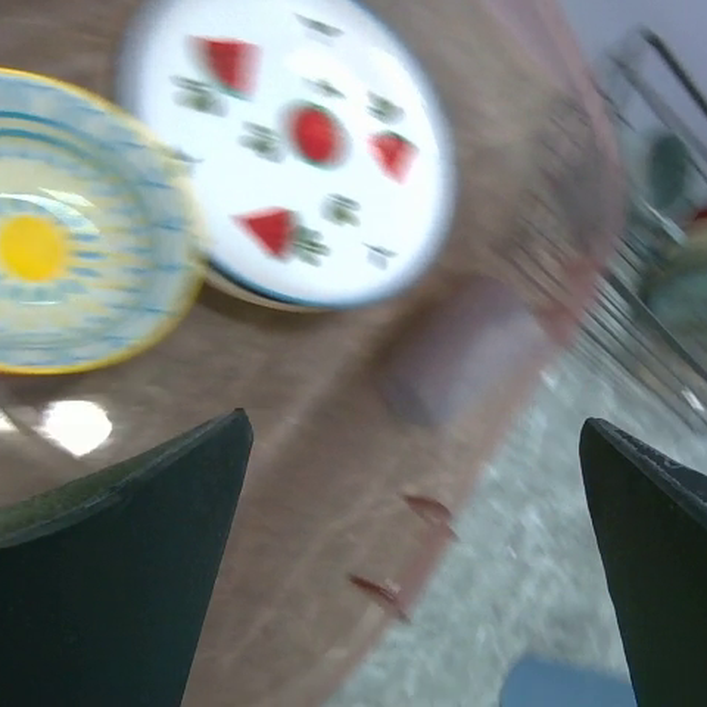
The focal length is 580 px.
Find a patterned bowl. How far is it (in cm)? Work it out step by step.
Position in the image: (86, 261)
Edge pixels: (84, 92), (84, 370)
Apparent size = 370 − 92 = 278 px
Physical size ≈ 11.7 cm
Distance from the camera = focal length × physical size / apparent size = 580 × 11.7 / 278 = 24.4 cm
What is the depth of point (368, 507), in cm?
41.1
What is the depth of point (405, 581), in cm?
25.3
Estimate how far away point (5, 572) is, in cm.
6.7
